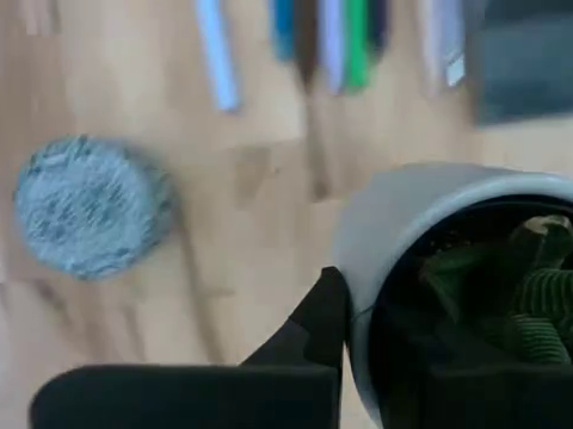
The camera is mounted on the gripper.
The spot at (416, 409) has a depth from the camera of 0.060 metres.
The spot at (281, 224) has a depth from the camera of 0.204 metres.
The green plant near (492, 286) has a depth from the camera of 0.082 metres.
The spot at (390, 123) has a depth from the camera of 0.191 metres.
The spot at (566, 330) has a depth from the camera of 0.072 metres.
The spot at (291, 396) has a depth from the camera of 0.035 metres.
